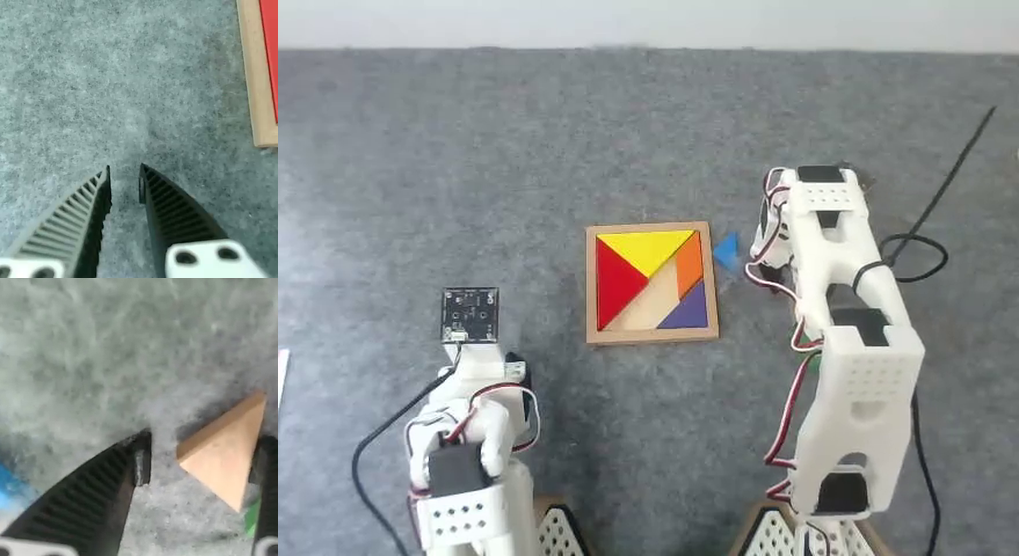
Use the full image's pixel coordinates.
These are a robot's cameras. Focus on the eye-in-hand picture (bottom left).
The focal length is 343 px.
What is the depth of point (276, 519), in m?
0.084
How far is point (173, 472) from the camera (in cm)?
12.0
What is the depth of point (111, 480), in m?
0.099
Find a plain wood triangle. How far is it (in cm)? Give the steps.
Location: (224, 457)
Endpoints: (189, 437), (253, 452)
Size in the image = sqrt((253 - 189)^2 + (452 - 437)^2) = 66 px
True size ≈ 2.2 cm
Depth = focal length * true size / size in the image = 343 * 2.2 / 66 = 11.4 cm
